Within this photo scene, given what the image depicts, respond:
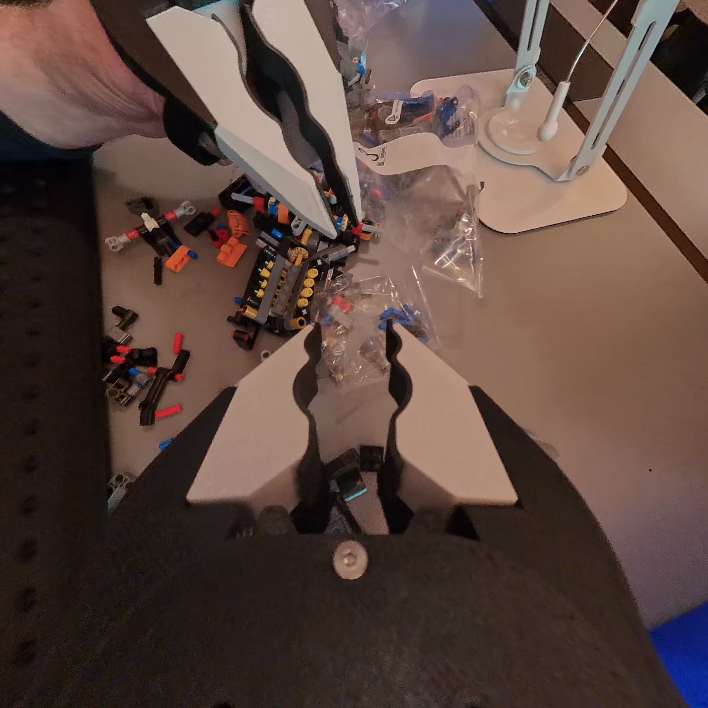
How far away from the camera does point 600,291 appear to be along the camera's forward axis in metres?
0.262

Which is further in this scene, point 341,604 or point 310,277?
point 310,277

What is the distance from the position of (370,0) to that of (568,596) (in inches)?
20.55

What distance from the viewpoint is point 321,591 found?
46 millimetres

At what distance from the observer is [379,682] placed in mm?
38

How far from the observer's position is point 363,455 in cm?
20.0

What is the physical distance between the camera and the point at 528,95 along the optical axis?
346 mm

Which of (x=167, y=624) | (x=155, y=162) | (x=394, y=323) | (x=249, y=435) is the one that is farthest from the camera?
(x=155, y=162)

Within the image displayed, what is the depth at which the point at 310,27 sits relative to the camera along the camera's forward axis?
0.132 metres

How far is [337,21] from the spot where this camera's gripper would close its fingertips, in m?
0.315

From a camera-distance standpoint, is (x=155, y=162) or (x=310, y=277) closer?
(x=310, y=277)

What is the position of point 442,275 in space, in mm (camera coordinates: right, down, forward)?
(61, -54, 205)

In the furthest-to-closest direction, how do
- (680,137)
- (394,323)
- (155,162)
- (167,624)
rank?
(680,137) → (155,162) → (394,323) → (167,624)

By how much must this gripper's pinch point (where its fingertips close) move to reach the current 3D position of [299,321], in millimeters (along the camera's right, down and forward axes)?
(-38, -8, 52)

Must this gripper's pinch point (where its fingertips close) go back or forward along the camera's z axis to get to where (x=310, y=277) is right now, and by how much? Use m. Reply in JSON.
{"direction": "forward", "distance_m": 0.063}

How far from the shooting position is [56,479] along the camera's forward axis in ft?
0.543

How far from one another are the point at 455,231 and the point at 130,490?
0.239m

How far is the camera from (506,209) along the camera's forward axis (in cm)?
28.5

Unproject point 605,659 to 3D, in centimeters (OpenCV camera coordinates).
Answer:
(3.4, 4.1, 4.0)

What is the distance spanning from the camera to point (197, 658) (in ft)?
0.130

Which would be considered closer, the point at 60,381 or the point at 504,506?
the point at 504,506

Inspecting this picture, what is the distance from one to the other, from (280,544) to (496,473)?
48 millimetres

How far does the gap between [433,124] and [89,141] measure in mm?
290

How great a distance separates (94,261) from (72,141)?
81 millimetres

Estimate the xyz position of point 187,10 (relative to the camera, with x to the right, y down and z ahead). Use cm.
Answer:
(-6.5, -13.4, 11.6)

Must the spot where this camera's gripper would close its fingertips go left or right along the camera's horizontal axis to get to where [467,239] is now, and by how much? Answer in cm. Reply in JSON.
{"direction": "right", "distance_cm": 8.3}

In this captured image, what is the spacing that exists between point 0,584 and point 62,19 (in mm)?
280
